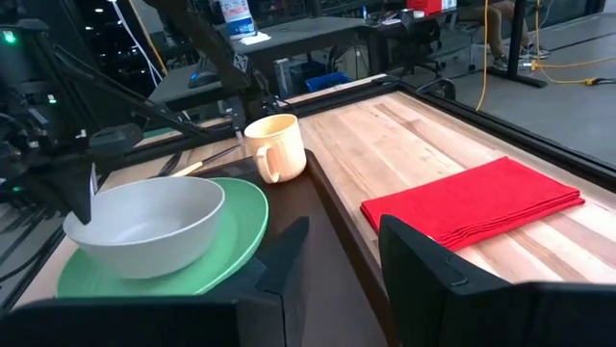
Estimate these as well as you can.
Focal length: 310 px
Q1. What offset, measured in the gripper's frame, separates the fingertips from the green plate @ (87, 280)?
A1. 11.0 in left, 7.4 in down and 7.9 in forward.

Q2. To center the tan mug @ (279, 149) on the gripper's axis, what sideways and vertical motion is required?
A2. 2.5 in left and 3.0 in down.

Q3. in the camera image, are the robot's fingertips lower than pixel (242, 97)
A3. Yes.

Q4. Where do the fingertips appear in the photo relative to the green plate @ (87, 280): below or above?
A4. Above.

